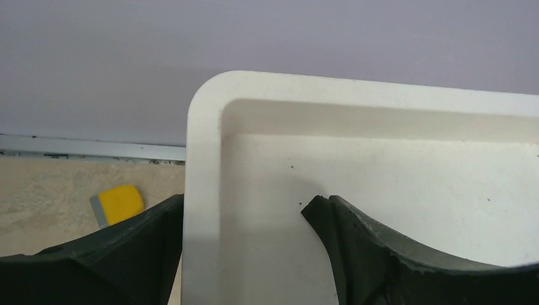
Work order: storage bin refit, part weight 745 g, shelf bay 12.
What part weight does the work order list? The work order lists a part weight of 745 g.
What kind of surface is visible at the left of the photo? A beige, tan-coloured surface
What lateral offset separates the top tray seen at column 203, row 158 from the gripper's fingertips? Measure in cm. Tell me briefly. From here, 2.3 cm left.
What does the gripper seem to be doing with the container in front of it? Gripping it by its side
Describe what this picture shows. Black gripper fingers straddle the side wall of an empty white tray, with a small yellow and grey object lying on the beige surface to the left.
